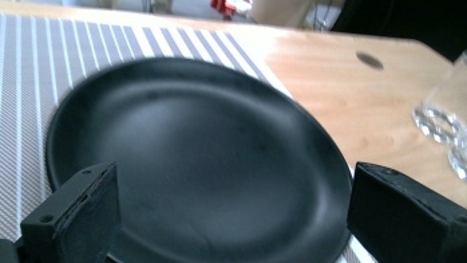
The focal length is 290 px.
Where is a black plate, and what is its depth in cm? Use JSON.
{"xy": [234, 175], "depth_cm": 21.8}
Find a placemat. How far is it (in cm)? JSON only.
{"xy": [32, 55], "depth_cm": 25.8}
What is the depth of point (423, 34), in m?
1.285
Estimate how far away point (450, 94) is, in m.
0.326
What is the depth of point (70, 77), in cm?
25.2
